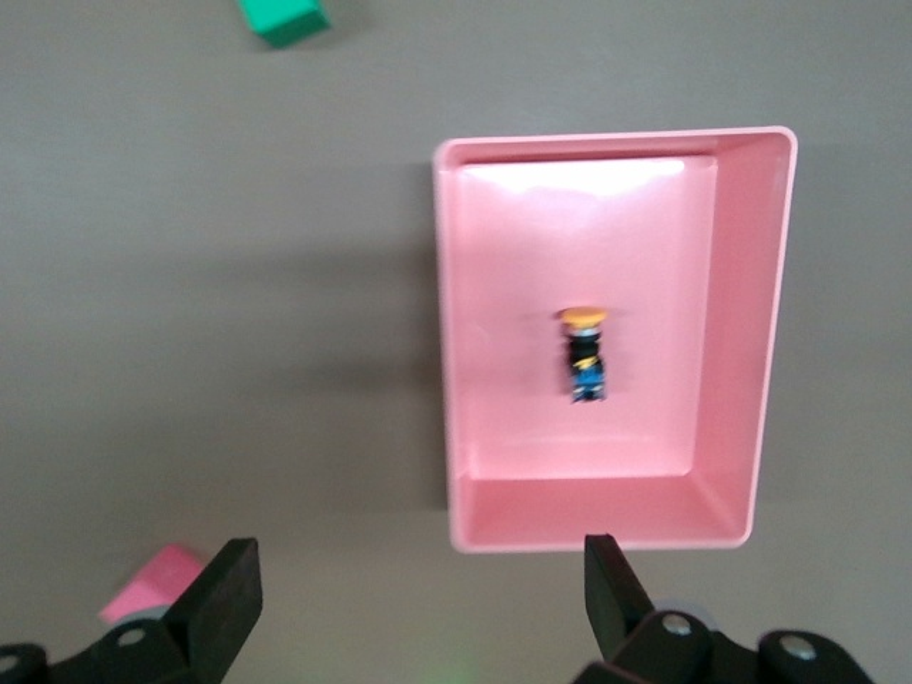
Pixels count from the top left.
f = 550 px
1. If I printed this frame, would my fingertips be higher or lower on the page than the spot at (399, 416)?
lower
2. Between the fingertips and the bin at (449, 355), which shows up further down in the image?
the fingertips
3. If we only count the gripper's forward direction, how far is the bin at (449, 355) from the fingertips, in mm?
around 264 millimetres
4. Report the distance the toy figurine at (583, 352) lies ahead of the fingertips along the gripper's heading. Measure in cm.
around 31.7 centimetres
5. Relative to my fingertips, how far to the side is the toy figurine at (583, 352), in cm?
12.1 centimetres right
